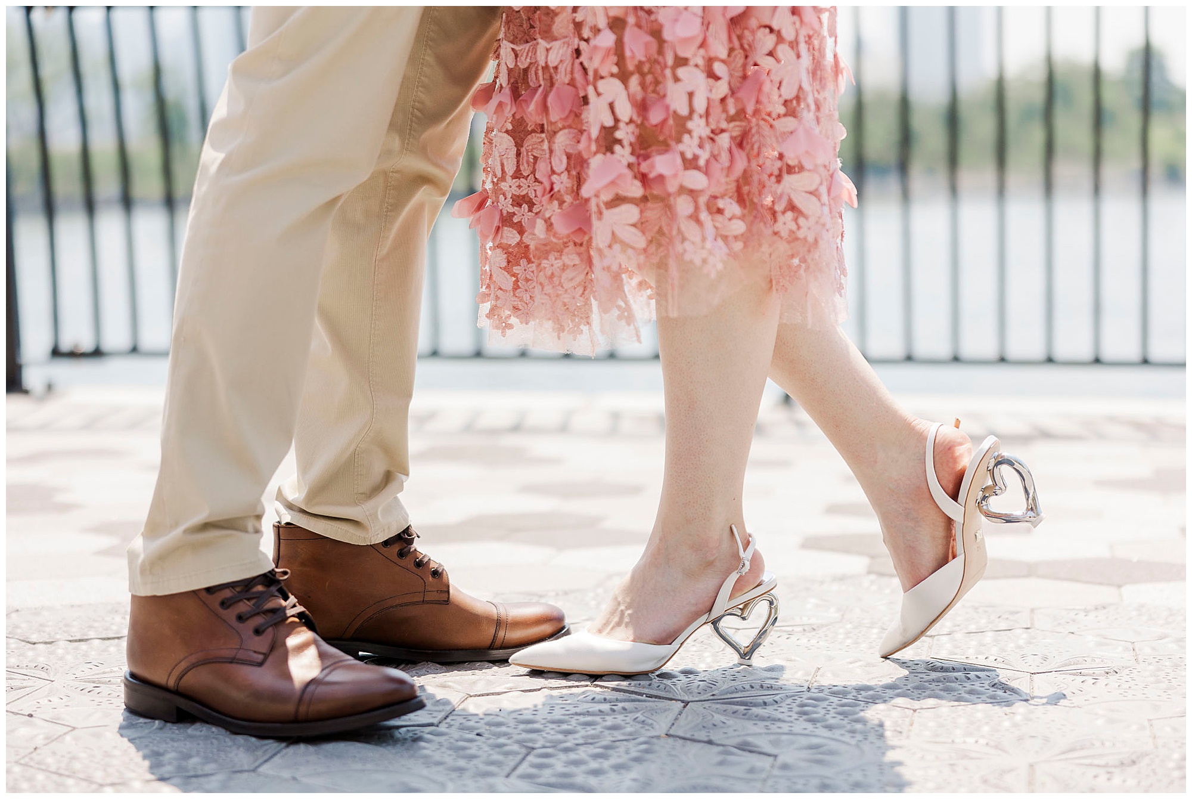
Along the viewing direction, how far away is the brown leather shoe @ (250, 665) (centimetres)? about 161.6 centimetres
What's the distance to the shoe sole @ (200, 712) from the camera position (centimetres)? about 162.8 centimetres
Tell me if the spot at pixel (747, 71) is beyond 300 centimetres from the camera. no
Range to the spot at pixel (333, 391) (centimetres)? about 184.8 centimetres
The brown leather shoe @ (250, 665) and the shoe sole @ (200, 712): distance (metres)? about 0.069 metres
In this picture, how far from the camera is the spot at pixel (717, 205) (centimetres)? about 170.4 centimetres
